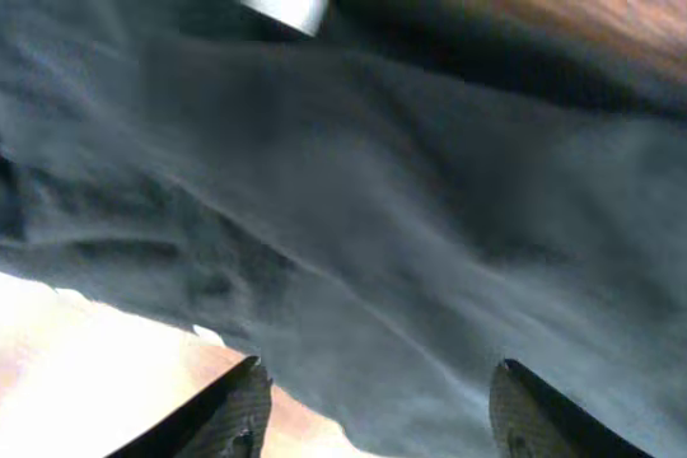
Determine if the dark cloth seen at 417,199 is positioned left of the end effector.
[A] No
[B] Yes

[A] No

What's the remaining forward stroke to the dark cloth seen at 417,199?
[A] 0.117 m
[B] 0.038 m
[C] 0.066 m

[C] 0.066 m

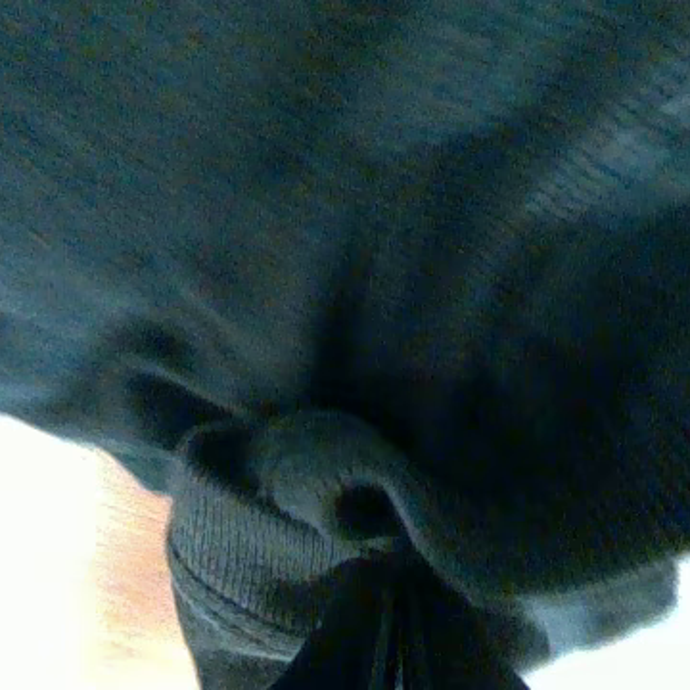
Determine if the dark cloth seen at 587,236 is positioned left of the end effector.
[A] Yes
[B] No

[B] No

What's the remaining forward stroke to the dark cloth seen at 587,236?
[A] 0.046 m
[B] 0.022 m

[A] 0.046 m

